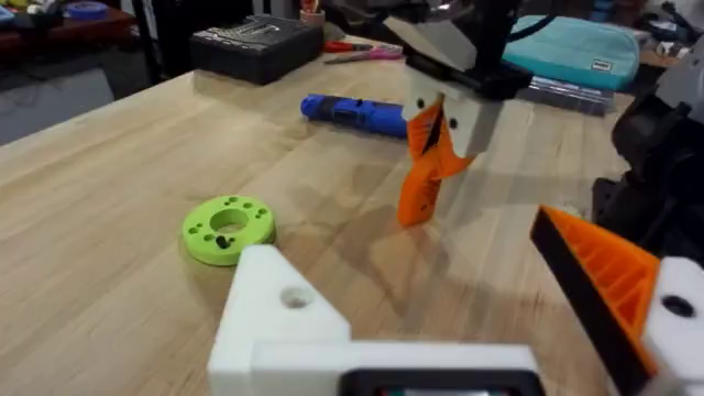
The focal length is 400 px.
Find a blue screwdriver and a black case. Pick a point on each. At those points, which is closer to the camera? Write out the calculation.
Blue screwdriver: at (354, 112), depth ≈ 59.3 cm
Black case: at (255, 46), depth ≈ 70.4 cm
Compare the depths: 59.3 < 70.4
Closer to the camera: blue screwdriver
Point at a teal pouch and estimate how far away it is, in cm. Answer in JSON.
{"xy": [572, 50], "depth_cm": 72.3}
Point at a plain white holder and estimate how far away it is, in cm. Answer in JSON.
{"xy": [279, 319], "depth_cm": 9.6}
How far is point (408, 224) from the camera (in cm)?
44.1
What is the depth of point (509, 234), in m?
0.443
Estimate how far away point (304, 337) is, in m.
0.091
